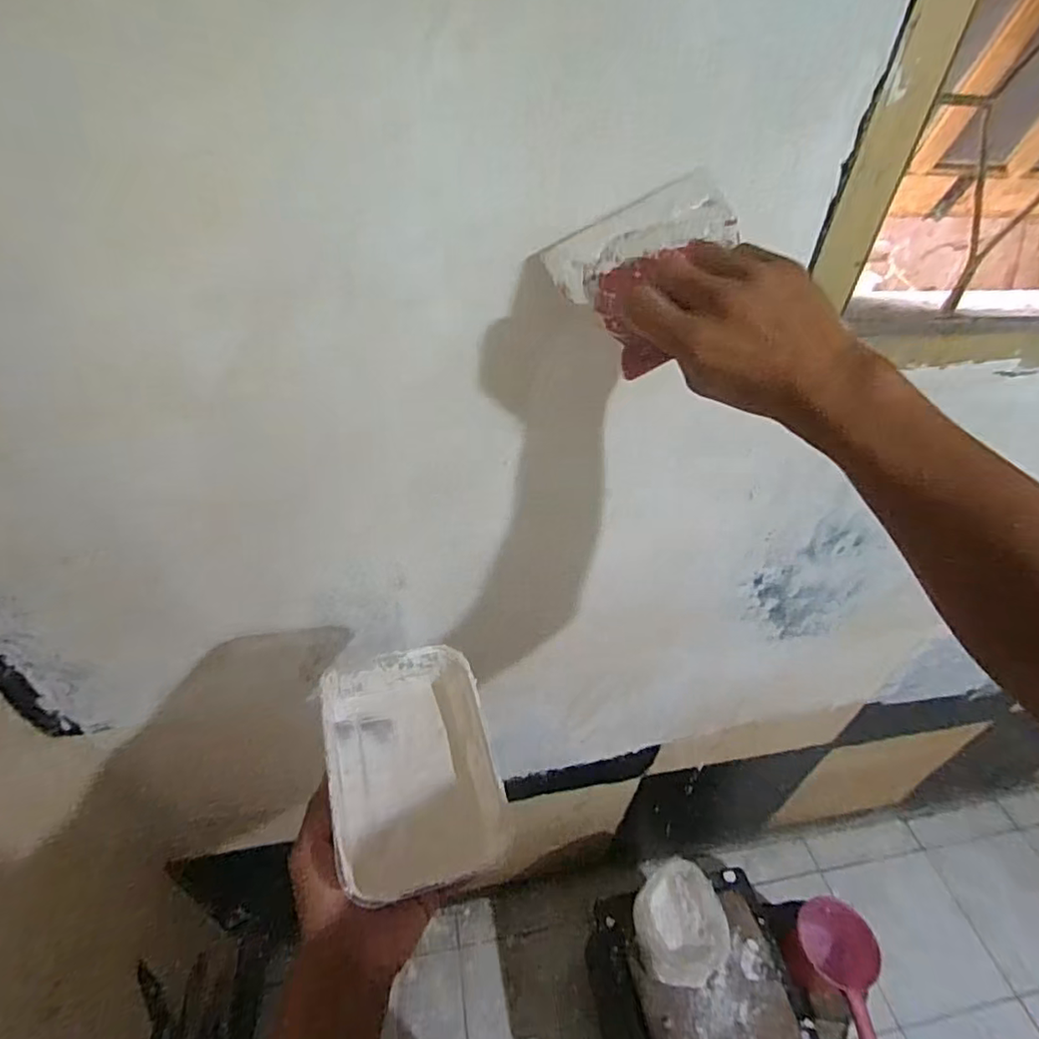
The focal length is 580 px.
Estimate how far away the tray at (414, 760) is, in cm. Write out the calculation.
Endpoints: (383, 654), (431, 891)
Actual size ≈ 17.9 cm
Apparent size = √((431 - 383)² + (891 - 654)²) = 242 px
Distance from the camera = focal length · actual size / apparent size = 580 · 17.9 / 242 = 42.9 cm
